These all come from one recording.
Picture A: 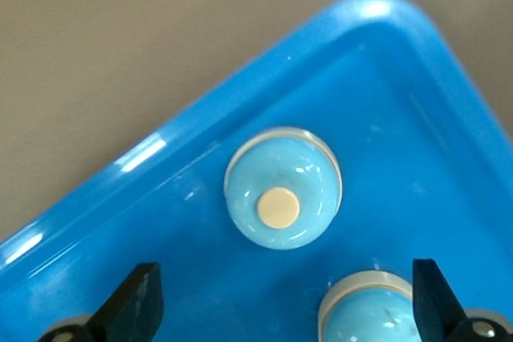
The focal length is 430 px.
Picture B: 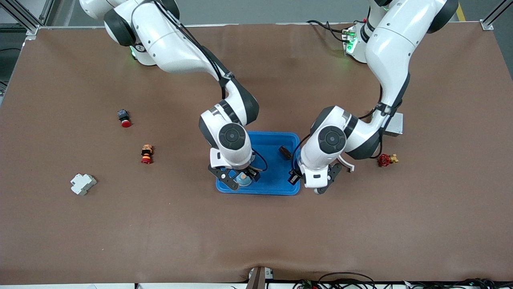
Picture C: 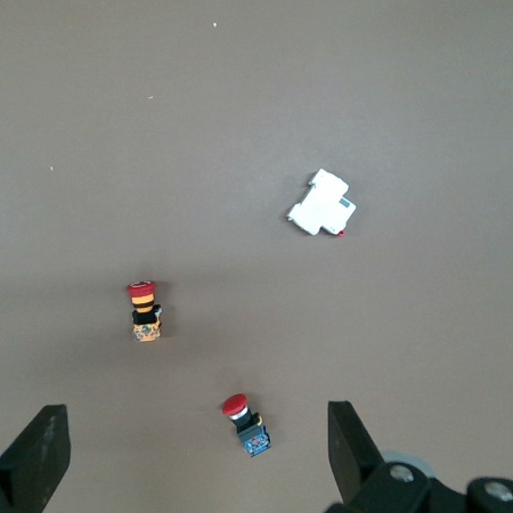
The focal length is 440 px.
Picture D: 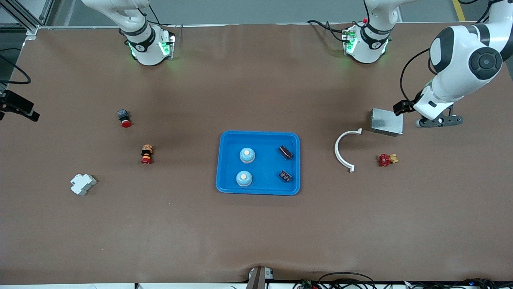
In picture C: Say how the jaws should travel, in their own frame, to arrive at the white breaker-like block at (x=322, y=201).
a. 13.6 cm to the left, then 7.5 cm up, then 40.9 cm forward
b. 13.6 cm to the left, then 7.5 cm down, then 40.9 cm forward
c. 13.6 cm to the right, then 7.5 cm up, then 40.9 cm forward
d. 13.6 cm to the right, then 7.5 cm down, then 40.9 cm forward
c.
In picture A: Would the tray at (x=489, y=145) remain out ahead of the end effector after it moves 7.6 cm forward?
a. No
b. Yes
a.
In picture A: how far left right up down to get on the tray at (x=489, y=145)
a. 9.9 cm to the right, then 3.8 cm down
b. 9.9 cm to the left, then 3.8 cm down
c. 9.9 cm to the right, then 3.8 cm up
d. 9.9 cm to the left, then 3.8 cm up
c.
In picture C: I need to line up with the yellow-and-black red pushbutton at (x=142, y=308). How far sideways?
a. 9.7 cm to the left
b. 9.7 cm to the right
a.
